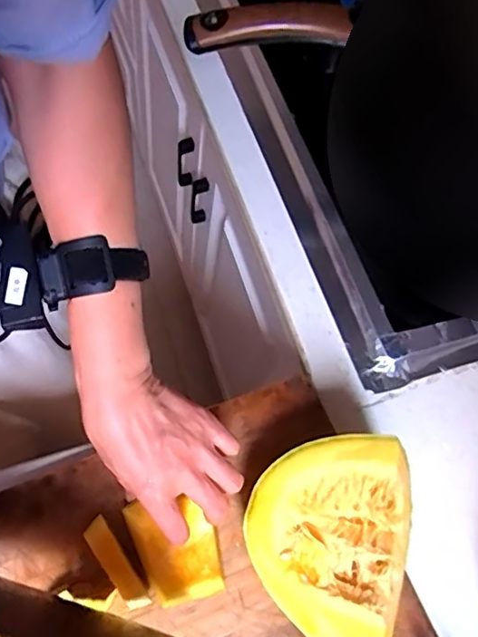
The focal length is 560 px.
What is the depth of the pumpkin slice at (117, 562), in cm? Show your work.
Opposite edges: (90, 523), (141, 607)
True size ~ 7.6 cm
Size in pixels = sqrt((141 - 90)**2 + (607 - 523)**2) = 98 px
Distance = focal length * true size / size in pixels = 560 * 7.6 / 98 = 43.4 cm
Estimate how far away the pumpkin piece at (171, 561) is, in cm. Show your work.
Opposite edges: (135, 500), (175, 605)
True size ~ 8.5 cm
Size in pixels = sqrt((175 - 135)**2 + (605 - 500)**2) = 112 px
Distance = focal length * true size / size in pixels = 560 * 8.5 / 112 = 42.5 cm
